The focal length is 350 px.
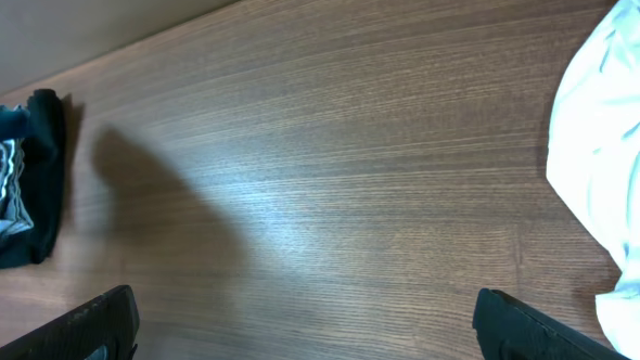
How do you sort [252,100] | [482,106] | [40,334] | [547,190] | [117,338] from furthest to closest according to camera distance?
[252,100] → [482,106] → [547,190] → [117,338] → [40,334]

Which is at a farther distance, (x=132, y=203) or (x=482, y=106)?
(x=132, y=203)

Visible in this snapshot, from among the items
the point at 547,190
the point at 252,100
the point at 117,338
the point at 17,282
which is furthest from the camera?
the point at 17,282

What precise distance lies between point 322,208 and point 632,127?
0.240 m

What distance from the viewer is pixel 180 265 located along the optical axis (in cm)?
40.1

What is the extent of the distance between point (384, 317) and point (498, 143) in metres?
0.171

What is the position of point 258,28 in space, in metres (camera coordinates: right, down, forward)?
(-0.072, -0.179, 0.411)

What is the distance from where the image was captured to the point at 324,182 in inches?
13.46

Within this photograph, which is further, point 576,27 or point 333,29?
point 333,29

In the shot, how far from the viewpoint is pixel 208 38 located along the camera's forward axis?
444 mm

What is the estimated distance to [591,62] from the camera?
25.8 centimetres

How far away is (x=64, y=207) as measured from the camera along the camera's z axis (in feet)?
1.695

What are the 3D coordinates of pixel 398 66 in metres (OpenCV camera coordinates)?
(0.074, -0.106, 0.330)

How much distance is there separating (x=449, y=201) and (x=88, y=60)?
1.927ft

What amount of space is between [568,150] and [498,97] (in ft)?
0.218

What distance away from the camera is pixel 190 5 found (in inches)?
17.35

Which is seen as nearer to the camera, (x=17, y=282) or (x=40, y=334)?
(x=40, y=334)

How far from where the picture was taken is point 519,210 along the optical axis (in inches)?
10.62

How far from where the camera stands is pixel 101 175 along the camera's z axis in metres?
0.491

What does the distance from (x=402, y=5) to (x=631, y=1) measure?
0.171 meters

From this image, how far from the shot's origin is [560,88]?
0.267 meters

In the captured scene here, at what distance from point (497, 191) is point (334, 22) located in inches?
9.16

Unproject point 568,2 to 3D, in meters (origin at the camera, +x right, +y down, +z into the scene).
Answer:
(0.197, -0.141, 0.278)
